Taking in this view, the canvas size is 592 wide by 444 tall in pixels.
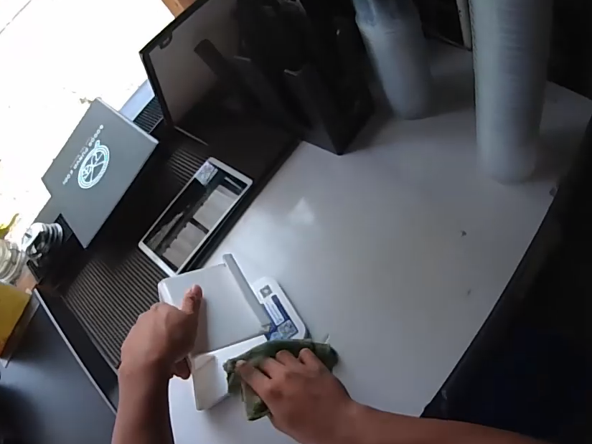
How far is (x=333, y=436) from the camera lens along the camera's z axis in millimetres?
417

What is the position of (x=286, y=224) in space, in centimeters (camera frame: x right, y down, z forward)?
(-1.5, 0.4, 70.1)

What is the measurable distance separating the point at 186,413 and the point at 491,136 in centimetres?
59.9

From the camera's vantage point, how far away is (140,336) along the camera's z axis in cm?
44.5

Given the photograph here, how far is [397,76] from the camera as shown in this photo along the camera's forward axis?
2.101 ft

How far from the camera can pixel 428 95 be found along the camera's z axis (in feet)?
2.28

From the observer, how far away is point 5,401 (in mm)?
642

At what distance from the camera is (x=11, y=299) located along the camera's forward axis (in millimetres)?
677

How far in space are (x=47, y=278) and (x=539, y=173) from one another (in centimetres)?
90.9

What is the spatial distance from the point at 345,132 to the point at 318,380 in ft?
1.34

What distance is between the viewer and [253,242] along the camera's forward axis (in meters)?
0.70

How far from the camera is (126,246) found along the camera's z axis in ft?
2.56

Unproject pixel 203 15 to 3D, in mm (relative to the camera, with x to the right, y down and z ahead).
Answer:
(-144, -341, 654)

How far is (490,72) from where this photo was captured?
45.2 cm

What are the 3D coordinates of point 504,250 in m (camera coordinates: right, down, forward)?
(0.287, 0.031, 0.561)
